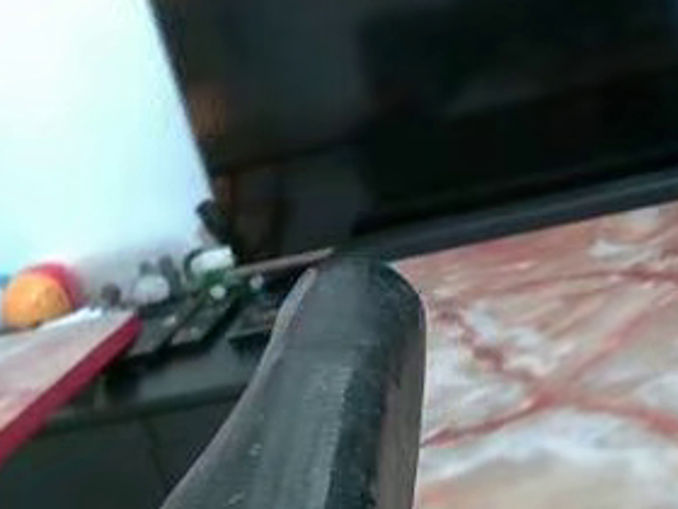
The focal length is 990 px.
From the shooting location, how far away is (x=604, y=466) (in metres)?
0.450

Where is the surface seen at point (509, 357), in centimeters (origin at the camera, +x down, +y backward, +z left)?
(6.5, -60.7, -10.8)

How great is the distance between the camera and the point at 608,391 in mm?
522

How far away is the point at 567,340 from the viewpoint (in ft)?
1.979

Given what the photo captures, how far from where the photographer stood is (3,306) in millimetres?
1570

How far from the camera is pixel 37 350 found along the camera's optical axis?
93.9 cm

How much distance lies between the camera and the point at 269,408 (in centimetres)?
7.4

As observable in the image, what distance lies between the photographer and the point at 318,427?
70 millimetres

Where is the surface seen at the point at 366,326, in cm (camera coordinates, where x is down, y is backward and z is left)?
(0.6, -8.6, -0.3)

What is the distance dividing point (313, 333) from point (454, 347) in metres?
0.571

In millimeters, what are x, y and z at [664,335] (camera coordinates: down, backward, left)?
(49, -566, -196)

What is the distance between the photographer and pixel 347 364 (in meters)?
0.078

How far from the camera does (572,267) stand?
0.729 meters
